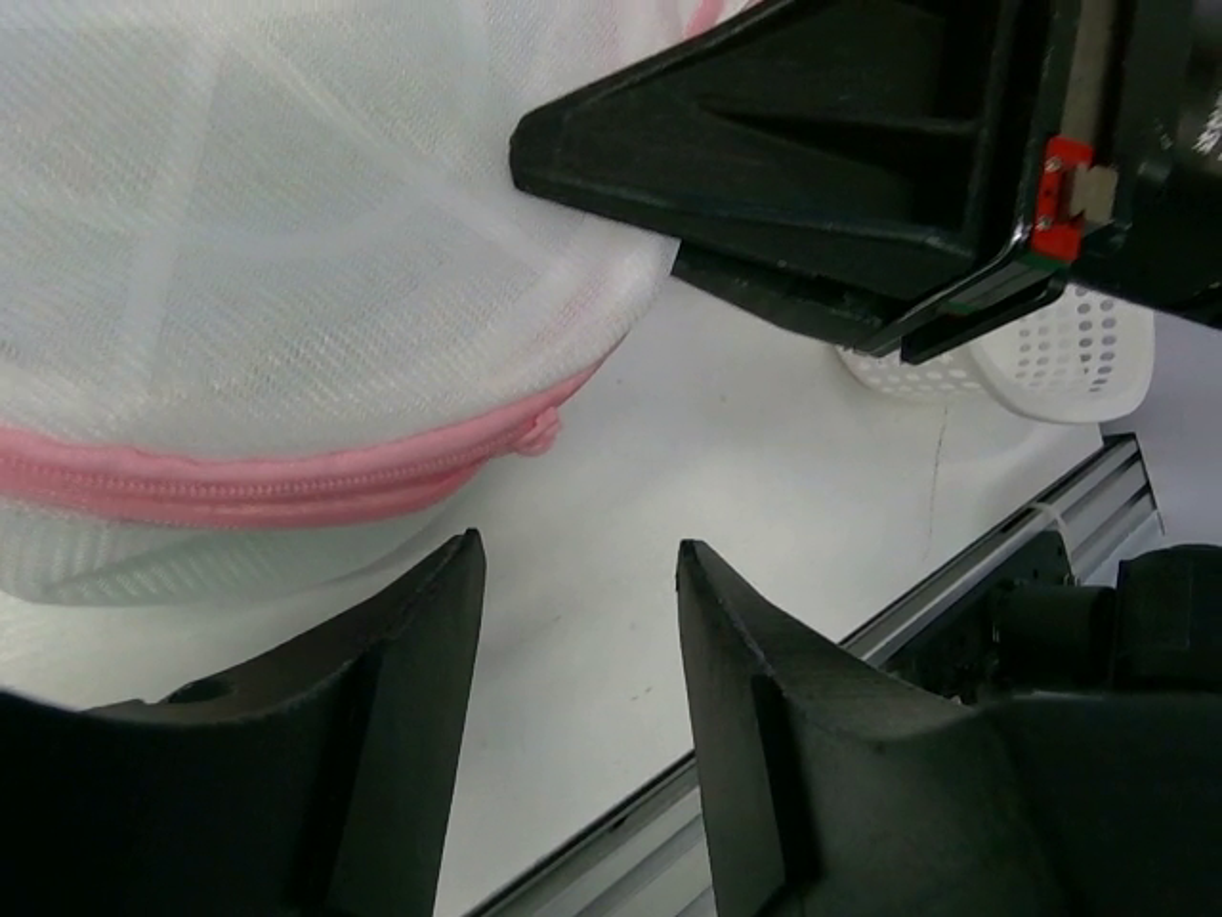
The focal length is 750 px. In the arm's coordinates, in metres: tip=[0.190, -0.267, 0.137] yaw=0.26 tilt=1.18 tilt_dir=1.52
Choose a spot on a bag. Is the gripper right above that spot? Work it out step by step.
Bag: pixel (291, 304)
Spot straight below the gripper: (367, 573)
Error right in the image: about -0.062 m
Error up in the image: about 0.032 m
Image right, in the arm's axes = (cos(yaw), sin(yaw)) = (cos(0.26), sin(0.26)) = (0.966, 0.257)
Image up, in the arm's axes = (-sin(yaw), cos(yaw)) = (-0.257, 0.966)
Move = error right * image right + error up * image up = -0.062 * (0.966, 0.257) + 0.032 * (-0.257, 0.966) = (-0.068, 0.015) m
Goal = tip + move = (0.190, -0.267) + (-0.068, 0.015) = (0.122, -0.252) m
Length of the move = sqrt((-0.068)^2 + 0.015^2) = 0.070 m
Lined up (within 0.02 m)? 0.070 >= 0.02, so no
